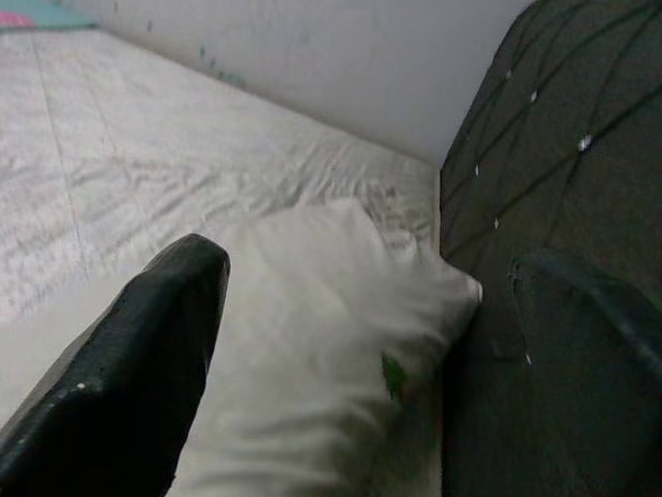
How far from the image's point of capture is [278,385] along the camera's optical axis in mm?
350

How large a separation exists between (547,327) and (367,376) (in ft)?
1.088

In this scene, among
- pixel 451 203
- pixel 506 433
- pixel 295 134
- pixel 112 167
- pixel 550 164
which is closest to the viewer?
pixel 506 433

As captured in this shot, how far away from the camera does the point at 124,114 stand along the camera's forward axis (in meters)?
0.984

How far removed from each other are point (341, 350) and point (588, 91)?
43.4 centimetres

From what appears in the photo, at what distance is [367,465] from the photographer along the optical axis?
393 millimetres

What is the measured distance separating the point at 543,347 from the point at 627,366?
0.025 meters

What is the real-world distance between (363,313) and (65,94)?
91.9cm

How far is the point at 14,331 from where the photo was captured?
1.217 feet

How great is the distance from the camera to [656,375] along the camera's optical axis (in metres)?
0.060

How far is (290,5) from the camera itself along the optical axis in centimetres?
125.5

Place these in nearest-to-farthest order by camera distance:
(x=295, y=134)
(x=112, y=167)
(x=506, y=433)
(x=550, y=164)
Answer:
(x=506, y=433) → (x=550, y=164) → (x=112, y=167) → (x=295, y=134)

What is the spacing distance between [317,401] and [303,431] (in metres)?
0.029

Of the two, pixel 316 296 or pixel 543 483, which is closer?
pixel 543 483

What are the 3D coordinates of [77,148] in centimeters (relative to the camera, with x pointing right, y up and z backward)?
(-47.4, 18.8, -81.5)

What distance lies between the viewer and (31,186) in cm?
68.7

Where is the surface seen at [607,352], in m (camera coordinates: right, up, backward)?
(0.044, -0.017, -0.069)

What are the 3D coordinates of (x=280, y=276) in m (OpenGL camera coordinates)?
(-0.051, -0.029, -0.447)

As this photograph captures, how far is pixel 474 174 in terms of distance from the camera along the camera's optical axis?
0.895 m

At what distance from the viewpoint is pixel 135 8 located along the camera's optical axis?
1366 millimetres

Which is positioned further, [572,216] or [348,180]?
[348,180]

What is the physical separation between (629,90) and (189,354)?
51.8 centimetres

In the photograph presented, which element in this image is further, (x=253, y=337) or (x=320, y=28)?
(x=320, y=28)
